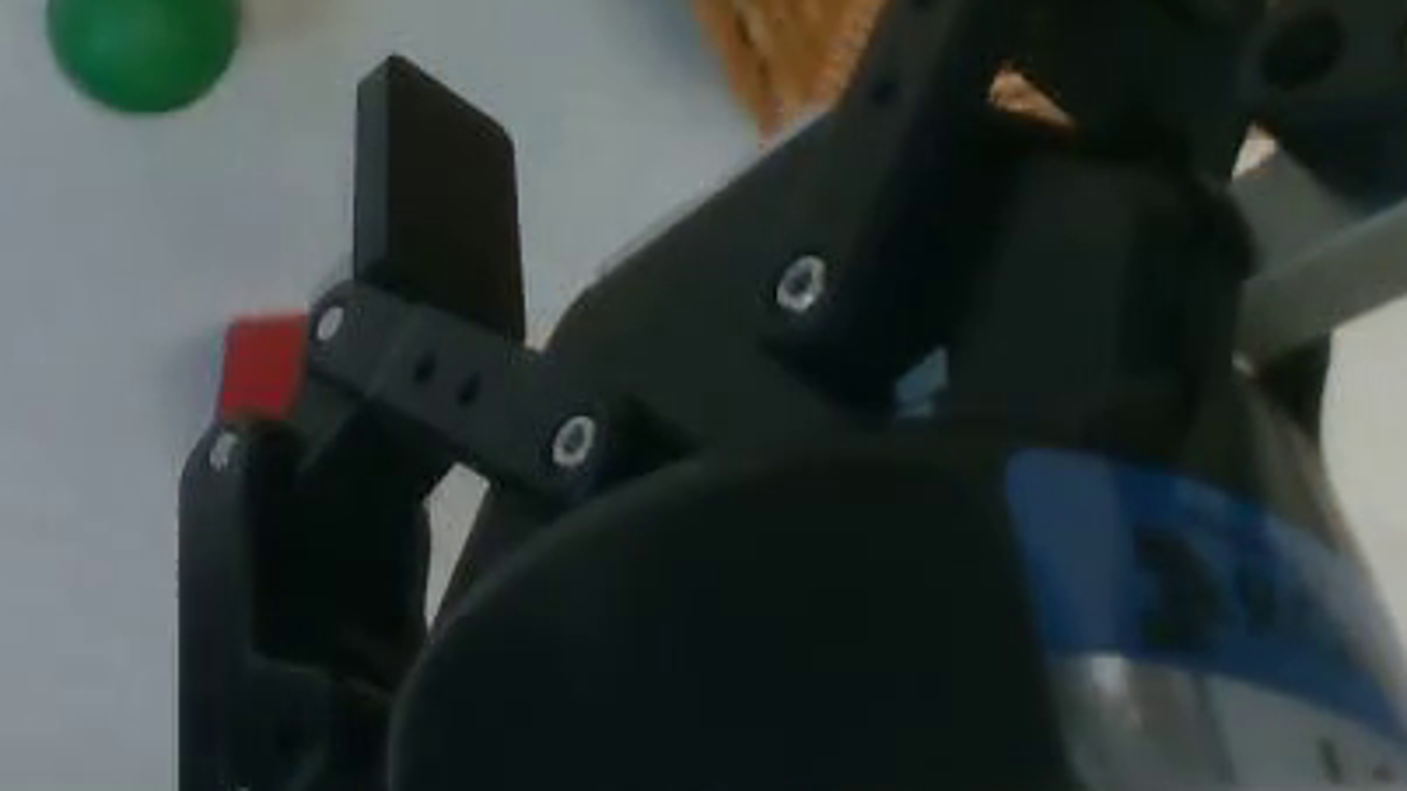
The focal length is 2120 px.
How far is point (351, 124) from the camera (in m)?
0.515
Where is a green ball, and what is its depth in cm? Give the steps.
Pixel: (141, 15)
Edge pixels: (47, 14), (239, 14)
Apparent size = 239 − 47 = 192 px
Actual size ≈ 4.1 cm
Depth = focal length × actual size / apparent size = 2120 × 4.1 / 192 = 45.3 cm
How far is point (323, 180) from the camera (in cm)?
52.7
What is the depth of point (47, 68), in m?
0.507
